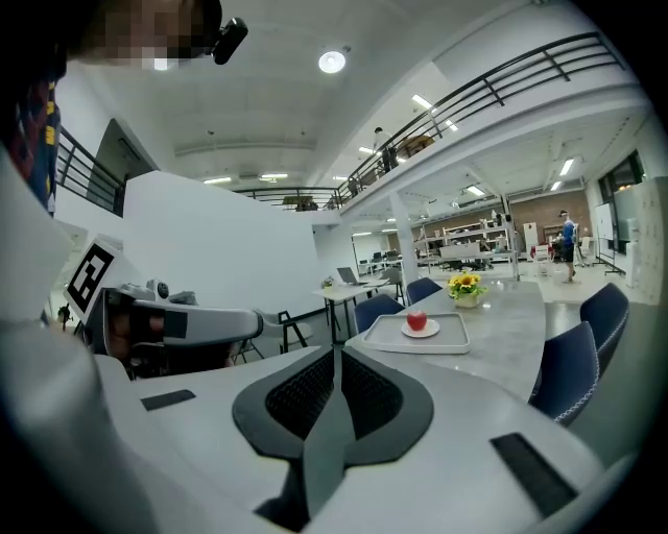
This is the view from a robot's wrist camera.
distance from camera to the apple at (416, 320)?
0.55 m
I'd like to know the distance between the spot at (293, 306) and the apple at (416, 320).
2.57 m
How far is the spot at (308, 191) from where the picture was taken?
4.98 m
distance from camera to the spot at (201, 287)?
1.64 m
